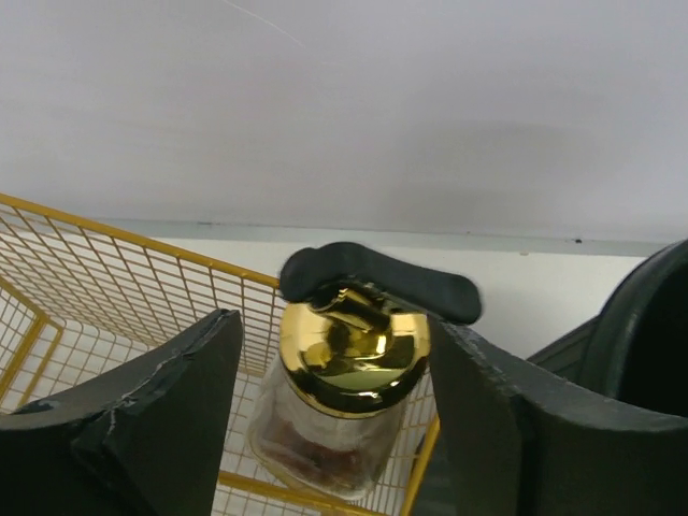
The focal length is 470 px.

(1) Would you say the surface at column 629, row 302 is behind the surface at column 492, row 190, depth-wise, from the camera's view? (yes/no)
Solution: No.
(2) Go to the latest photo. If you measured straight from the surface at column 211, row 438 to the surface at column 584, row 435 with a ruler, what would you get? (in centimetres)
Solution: 9.2 cm.
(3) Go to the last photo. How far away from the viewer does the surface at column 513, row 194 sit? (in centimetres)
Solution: 42.6 cm.
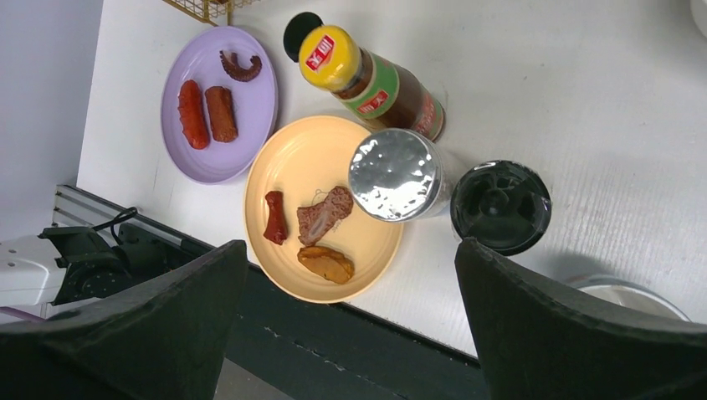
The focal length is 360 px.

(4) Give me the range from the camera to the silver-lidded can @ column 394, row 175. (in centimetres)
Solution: 21.7 cm.
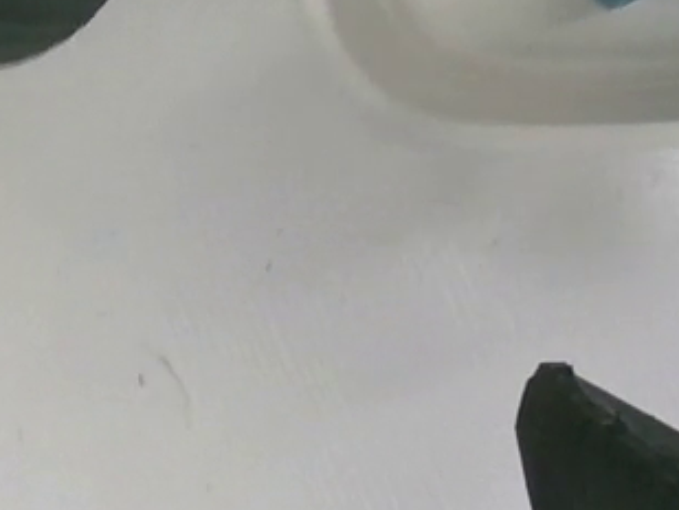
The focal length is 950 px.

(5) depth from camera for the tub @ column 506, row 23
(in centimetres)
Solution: 38.2 cm.
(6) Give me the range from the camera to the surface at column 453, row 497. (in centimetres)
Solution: 41.9 cm.
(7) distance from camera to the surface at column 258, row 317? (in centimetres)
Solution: 42.8 cm.
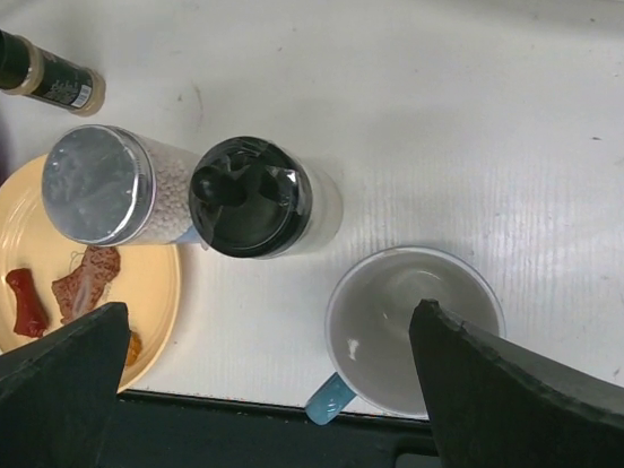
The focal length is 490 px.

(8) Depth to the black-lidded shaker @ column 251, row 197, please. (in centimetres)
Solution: 23.9 cm.
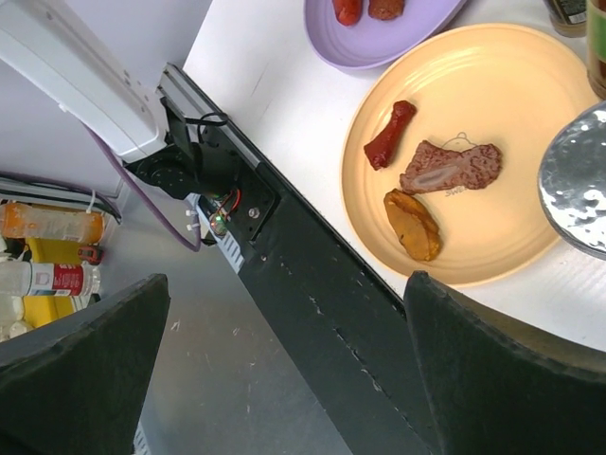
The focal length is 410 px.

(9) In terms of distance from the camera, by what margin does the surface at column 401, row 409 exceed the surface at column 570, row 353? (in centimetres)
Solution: 26.7 cm.
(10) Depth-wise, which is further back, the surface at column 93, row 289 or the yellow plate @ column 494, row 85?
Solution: The surface at column 93, row 289.
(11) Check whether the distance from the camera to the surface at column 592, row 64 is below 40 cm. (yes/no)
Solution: Yes.
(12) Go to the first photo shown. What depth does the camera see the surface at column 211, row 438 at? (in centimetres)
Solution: 11.7 cm.
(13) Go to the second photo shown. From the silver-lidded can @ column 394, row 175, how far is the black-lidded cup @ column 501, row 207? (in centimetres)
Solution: 6.9 cm.
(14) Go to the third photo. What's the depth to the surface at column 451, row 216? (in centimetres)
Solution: 40.1 cm.
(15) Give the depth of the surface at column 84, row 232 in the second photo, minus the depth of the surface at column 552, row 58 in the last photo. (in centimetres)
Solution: 15.5 cm.
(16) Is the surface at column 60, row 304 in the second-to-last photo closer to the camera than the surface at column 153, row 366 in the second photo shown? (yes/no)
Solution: No.
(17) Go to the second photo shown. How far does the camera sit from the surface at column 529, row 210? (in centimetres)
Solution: 21.7 cm.
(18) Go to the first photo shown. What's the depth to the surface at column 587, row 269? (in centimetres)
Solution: 48.4 cm.
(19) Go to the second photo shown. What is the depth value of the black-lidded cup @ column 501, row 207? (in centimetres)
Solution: 22.1 cm.
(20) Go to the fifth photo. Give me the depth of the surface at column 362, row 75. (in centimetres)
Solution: 41.3 cm.
